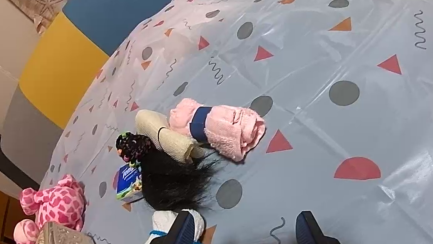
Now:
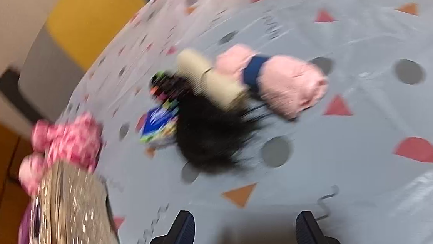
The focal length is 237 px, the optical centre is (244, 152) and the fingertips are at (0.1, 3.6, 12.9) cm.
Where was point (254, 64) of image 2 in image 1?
[199, 116]
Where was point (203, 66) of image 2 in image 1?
[157, 125]
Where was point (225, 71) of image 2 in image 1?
[177, 126]
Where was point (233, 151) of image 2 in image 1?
[192, 199]
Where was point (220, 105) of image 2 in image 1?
[176, 158]
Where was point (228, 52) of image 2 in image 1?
[177, 107]
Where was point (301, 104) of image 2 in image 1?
[243, 147]
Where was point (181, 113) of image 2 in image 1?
[143, 172]
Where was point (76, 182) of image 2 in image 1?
[66, 241]
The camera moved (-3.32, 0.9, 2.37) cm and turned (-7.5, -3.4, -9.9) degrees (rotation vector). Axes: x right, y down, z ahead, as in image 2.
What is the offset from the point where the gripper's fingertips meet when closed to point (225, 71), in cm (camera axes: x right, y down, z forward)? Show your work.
Match in image 1: (177, 126)
Lens distortion: too large to triangulate
Depth ≈ 23.9 cm
Right of the camera ≈ -2.0 cm
Down from the camera ≈ -8.6 cm
From the fingertips = (right, down, depth) − fingertips = (-2.0, -8.6, 23.9) − (0.1, 3.6, 12.9) = (-2.1, -12.2, 11.0) cm
Would closing now pinch that exact spot? no
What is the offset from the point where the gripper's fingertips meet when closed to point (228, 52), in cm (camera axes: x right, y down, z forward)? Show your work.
Match in image 1: (177, 107)
Lens distortion: small
With the camera's turn undone = (177, 107) rotated by (7.5, 3.4, 9.9) degrees = (201, 65)
Parallax in x = 201 − 228 = -27 px
Pixels from centre = 201 − 244 = -43 px
Depth = (focal length × move right − pixels from centre × move ahead) / parallax = (237 × (-3.32) − (-43) × 2.37) / (-27) = (-786.84 − (-101.91)) / (-27) = -684.93 / (-27) = 25.4 cm
Right of the camera ≈ -1.8 cm
Down from the camera ≈ -11.4 cm
From the fingertips = (right, down, depth) − fingertips = (-1.8, -11.4, 25.4) − (0.1, 3.6, 12.9) = (-1.9, -15.0, 12.5) cm
Would closing now pinch that exact spot? no
